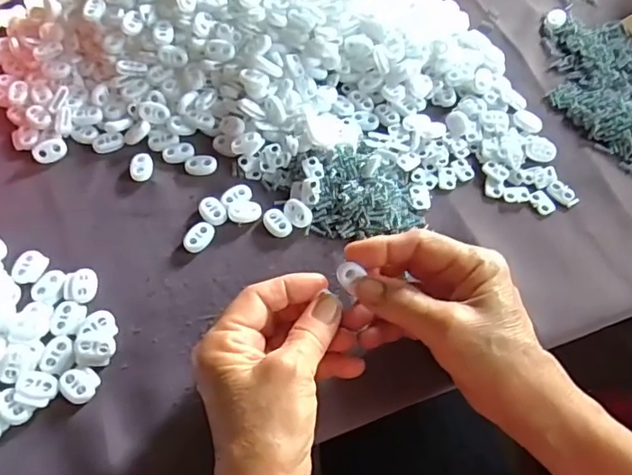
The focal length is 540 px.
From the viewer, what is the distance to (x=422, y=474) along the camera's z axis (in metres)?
0.443

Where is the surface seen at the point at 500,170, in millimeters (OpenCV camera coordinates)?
(133, -48, 389)

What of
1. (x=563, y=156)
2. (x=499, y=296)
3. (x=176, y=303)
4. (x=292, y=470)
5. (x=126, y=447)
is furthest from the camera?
(x=563, y=156)

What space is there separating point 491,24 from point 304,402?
1.239 ft

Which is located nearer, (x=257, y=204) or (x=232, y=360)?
(x=232, y=360)

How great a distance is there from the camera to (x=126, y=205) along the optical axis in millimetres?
383

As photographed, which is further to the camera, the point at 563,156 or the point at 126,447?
the point at 563,156

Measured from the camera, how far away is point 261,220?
0.371 meters

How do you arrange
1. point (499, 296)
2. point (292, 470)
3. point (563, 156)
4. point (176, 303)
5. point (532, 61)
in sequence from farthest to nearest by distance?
1. point (532, 61)
2. point (563, 156)
3. point (176, 303)
4. point (499, 296)
5. point (292, 470)

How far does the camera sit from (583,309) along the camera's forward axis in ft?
1.116

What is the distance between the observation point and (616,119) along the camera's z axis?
0.407m

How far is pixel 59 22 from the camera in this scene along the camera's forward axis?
0.434m

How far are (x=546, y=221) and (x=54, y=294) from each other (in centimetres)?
32.8

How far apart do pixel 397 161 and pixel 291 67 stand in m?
0.107

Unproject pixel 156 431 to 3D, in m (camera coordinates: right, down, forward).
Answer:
(-0.089, 0.107, 0.307)

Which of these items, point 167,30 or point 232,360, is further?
point 167,30

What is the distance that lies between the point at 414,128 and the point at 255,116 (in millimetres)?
119

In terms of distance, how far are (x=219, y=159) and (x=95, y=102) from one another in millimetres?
106

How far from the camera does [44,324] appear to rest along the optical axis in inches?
13.12

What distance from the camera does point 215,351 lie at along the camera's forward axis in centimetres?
26.5

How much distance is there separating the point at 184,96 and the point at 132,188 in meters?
0.078

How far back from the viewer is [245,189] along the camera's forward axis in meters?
0.382

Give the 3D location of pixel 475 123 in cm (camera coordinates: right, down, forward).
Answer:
(12.1, -8.6, 40.7)
